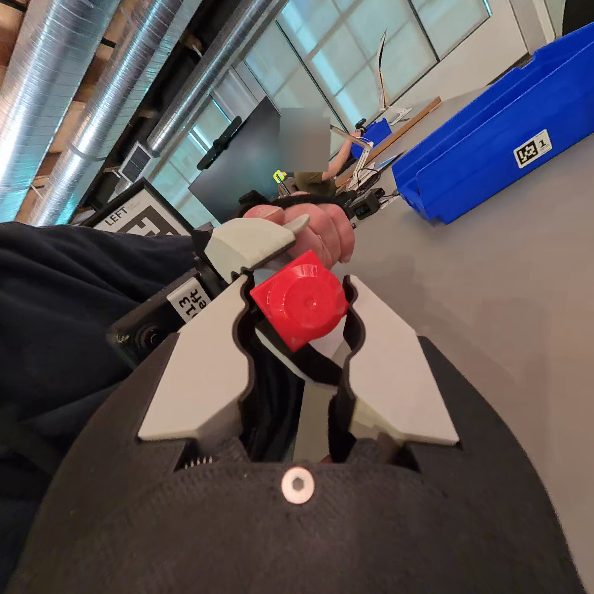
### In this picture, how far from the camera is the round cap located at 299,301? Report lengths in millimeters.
Roughly 90 mm.

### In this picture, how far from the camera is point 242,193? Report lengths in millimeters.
Roughly 3969 mm.

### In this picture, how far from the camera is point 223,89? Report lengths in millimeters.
Roughly 4311 mm.

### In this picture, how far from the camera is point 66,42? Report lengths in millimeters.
Roughly 2163 mm.

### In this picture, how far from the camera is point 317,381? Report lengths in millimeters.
Roughly 142 mm.

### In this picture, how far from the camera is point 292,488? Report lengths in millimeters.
Roughly 50 mm.

